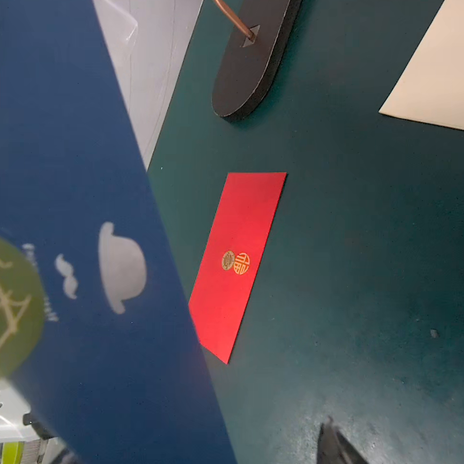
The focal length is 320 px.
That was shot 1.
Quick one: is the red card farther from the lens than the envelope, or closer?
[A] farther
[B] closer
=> [A] farther
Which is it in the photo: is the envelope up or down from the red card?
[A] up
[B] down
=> [A] up
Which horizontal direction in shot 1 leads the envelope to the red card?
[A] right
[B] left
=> [B] left
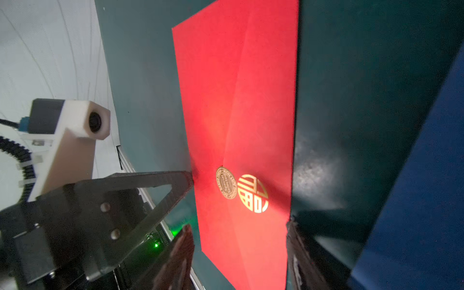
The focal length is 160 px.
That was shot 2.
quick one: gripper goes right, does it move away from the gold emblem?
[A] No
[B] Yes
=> [A] No
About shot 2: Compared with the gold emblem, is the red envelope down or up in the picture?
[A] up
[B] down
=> [A] up
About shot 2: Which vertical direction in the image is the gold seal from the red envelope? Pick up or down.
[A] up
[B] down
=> [B] down
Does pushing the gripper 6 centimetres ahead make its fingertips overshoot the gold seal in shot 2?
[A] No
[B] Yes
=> [B] Yes
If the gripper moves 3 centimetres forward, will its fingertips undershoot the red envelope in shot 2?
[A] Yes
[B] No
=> [A] Yes
